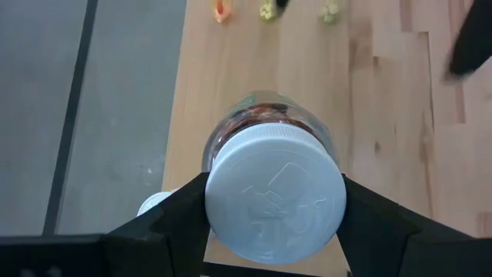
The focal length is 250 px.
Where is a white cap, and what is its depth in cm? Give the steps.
Pixel: (275, 197)
Edge pixels: (206, 193), (345, 193)
Size in the image = 345 - 206 = 139 px
Real size: about 4.7 cm
Distance from the camera = focal length * real size / size in the image = 250 * 4.7 / 139 = 8.5 cm
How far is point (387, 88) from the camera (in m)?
0.400
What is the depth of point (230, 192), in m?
0.083
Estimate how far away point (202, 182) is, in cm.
9.3
